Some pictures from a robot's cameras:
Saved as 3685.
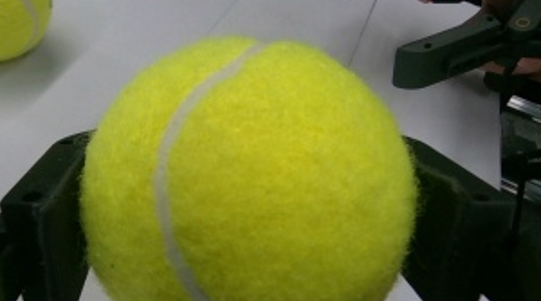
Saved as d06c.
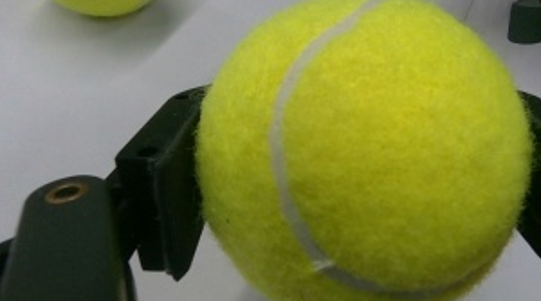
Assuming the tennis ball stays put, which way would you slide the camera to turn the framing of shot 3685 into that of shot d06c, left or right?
left
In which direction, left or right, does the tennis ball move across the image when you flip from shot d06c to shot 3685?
left
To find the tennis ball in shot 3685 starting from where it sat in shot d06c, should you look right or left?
left
